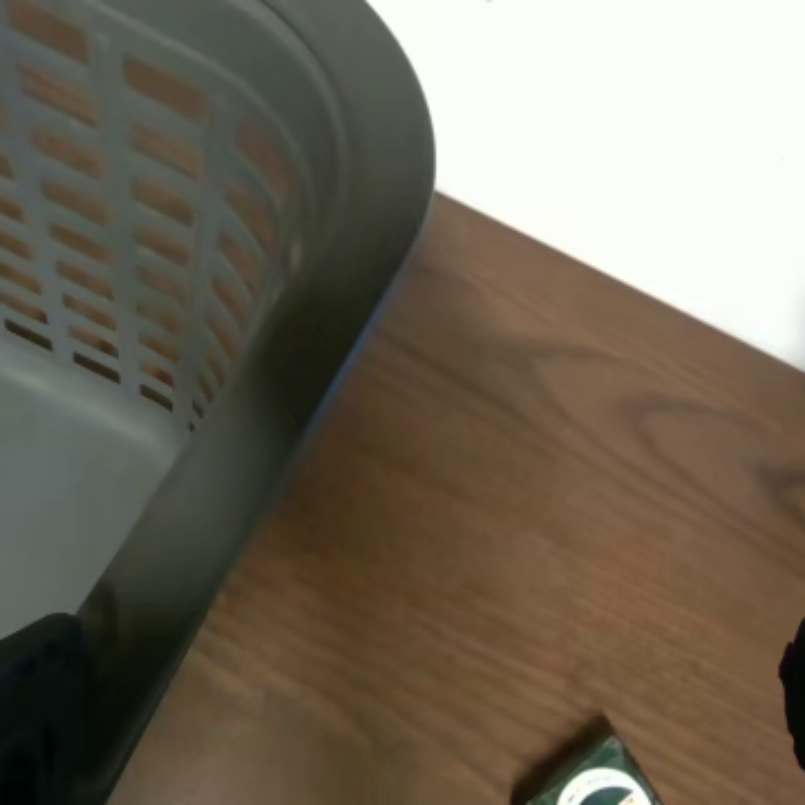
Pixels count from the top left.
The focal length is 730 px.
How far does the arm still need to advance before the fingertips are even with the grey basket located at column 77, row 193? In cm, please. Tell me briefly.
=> Approx. 17.9 cm.
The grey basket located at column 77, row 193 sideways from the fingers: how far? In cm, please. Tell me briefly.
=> Around 11.8 cm left.
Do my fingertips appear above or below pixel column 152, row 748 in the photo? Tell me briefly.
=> The fingertips appear above pixel column 152, row 748 in the photo.
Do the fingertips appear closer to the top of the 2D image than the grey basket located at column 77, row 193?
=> No.
